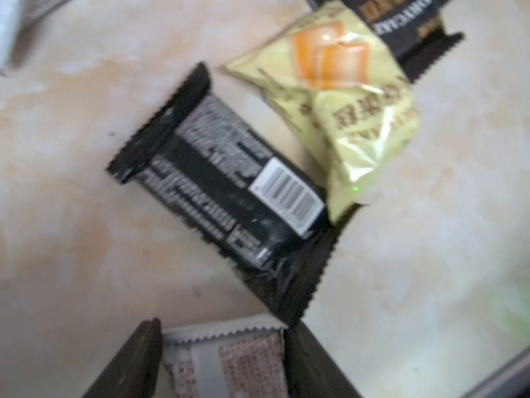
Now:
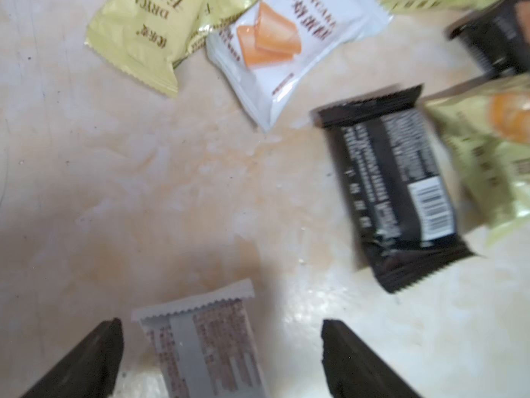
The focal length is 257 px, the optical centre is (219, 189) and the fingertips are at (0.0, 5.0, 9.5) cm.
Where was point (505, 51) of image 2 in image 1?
out of view
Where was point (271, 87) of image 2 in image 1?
out of view
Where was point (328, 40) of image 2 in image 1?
out of view
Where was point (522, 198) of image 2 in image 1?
[350, 157]
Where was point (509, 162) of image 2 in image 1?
[330, 116]
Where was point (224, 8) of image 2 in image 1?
out of view
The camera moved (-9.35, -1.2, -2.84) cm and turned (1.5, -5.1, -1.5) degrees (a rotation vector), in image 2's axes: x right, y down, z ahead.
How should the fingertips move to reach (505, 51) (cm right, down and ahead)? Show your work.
In image 1: out of view, so can't triangulate
Depth by eye ≈ 13.7 cm
Right of the camera ≈ 15.3 cm
Down from the camera ≈ -6.9 cm
From the fingertips = (right, down, depth) − fingertips = (15.3, -6.9, 13.7) − (0.0, 5.0, 9.5) = (15.3, -11.9, 4.2) cm
Between the fingers? no
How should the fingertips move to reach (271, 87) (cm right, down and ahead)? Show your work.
In image 1: out of view, so can't triangulate
Depth by eye ≈ 12.3 cm
Right of the camera ≈ 2.5 cm
Down from the camera ≈ -4.6 cm
From the fingertips = (right, down, depth) − fingertips = (2.5, -4.6, 12.3) − (0.0, 5.0, 9.5) = (2.5, -9.6, 2.8) cm
Between the fingers? no
